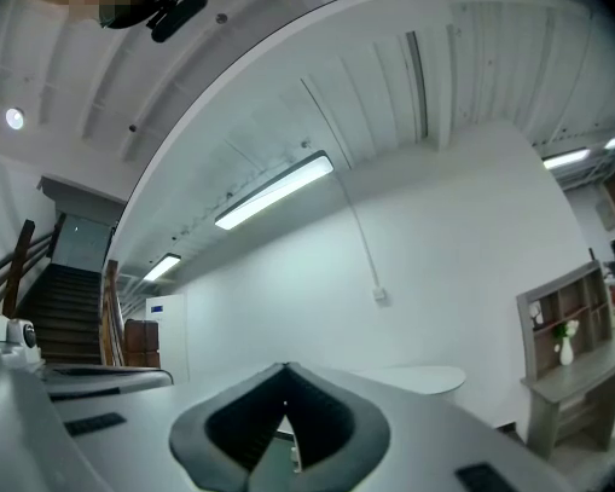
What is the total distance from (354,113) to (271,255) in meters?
1.522

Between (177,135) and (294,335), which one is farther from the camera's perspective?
(294,335)

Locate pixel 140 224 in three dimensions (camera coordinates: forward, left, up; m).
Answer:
(1.432, 1.681, 0.278)

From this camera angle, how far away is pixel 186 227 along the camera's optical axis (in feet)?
6.594

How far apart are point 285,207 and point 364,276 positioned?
3.767 ft

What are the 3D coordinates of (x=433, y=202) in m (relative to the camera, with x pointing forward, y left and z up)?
(1.339, -1.009, 0.368)

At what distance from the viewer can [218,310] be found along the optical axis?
211.6cm

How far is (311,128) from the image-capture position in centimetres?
133.3

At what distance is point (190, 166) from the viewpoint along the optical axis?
111.8 cm

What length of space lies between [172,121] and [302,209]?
3.052 meters

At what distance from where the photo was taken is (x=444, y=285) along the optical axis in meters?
1.141

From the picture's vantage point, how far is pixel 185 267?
111.64 inches

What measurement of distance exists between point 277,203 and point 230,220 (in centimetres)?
64.7

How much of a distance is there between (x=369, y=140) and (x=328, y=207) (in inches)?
28.21

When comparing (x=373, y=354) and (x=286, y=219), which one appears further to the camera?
(x=286, y=219)

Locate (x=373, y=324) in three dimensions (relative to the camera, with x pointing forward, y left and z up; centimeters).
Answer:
(128.3, -51.9, -58.6)

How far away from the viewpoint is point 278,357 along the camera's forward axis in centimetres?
154.1

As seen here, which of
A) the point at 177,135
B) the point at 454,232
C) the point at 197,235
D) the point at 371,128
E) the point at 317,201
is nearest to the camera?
the point at 177,135

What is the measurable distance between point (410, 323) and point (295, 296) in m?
0.997

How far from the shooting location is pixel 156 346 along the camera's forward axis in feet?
2.025

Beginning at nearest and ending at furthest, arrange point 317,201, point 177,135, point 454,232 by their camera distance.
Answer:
point 177,135, point 454,232, point 317,201

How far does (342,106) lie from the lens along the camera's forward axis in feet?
3.970
